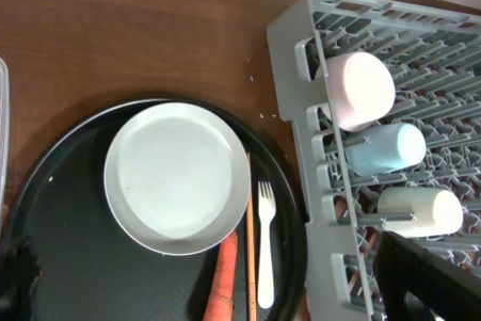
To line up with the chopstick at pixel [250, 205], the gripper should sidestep right.
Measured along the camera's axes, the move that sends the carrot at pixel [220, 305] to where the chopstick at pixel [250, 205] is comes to 4cm to the right, 10cm up and 7cm forward.
